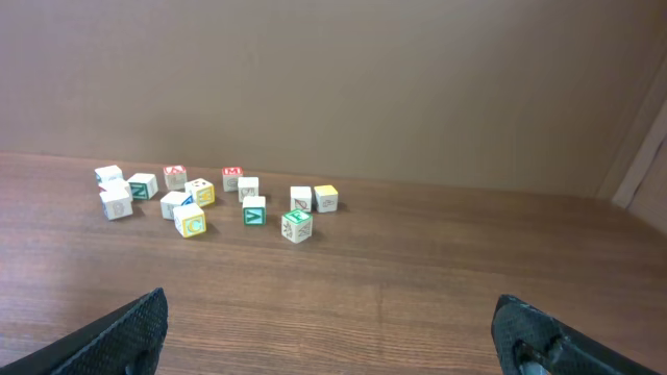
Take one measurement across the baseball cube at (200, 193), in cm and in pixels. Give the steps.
Physical size ~ 4.3 cm
Endpoints: (196, 179), (205, 206)
Size in pixels = sqrt((205 - 196)**2 + (206 - 179)**2) = 28 px
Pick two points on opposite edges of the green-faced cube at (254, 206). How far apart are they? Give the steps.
Physical size ~ 3.7 cm
Endpoints: (254, 197), (254, 224)
Size in pixels = 224 - 197 = 27 px
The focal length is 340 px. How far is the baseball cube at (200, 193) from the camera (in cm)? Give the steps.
Depth = focal length * physical size / size in pixels = 340 * 4.3 / 28 = 52.2 cm
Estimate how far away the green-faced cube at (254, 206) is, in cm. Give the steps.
Depth = focal length * physical size / size in pixels = 340 * 3.7 / 27 = 46.6 cm
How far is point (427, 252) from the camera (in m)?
0.442
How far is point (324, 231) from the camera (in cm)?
46.9
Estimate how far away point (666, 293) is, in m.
0.404
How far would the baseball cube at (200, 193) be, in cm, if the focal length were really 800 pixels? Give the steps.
Depth = focal length * physical size / size in pixels = 800 * 4.3 / 28 = 122.9 cm
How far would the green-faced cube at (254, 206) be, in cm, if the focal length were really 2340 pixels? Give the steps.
Depth = focal length * physical size / size in pixels = 2340 * 3.7 / 27 = 320.7 cm
